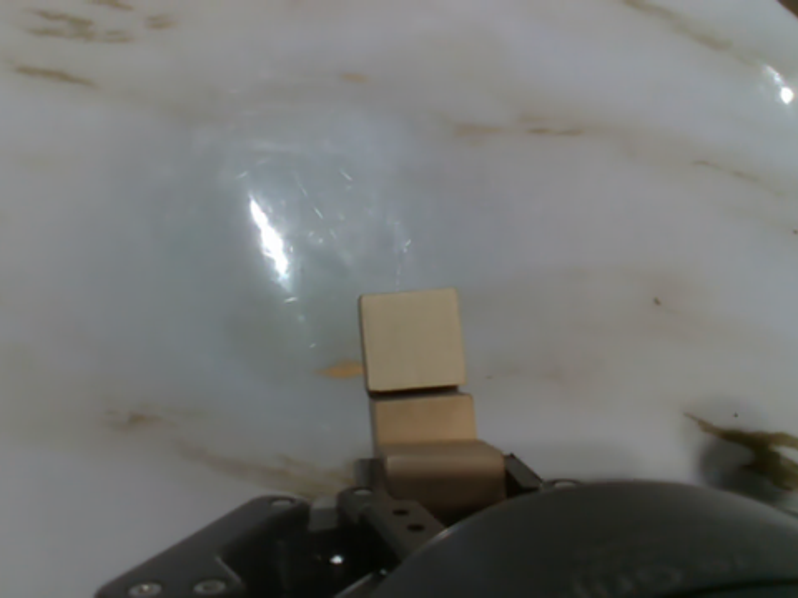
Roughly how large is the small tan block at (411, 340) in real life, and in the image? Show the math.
Real size ≈ 3.0 cm
Opposite edges: (362, 344), (461, 336)
Size in the image = √((461 − 362)² + (344 − 336)²) = 99 px
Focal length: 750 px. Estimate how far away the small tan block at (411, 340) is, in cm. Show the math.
Distance = focal length × real size ÷ size in the image = 750 × 3.0 ÷ 99 = 22.7 cm
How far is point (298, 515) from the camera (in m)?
0.130
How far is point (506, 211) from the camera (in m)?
0.257
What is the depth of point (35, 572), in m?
0.254
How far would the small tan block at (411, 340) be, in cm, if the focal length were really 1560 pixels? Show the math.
Distance = focal length × real size ÷ size in the image = 1560 × 3.0 ÷ 99 = 47.3 cm
